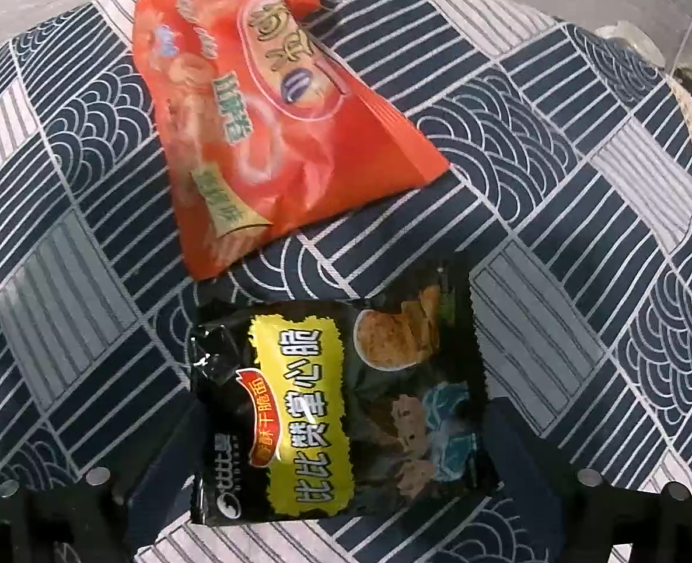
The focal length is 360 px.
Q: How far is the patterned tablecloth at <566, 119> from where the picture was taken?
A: Around 16.0 centimetres.
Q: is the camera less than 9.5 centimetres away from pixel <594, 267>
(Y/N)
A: N.
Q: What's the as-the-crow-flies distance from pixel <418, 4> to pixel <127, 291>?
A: Around 21.1 centimetres.
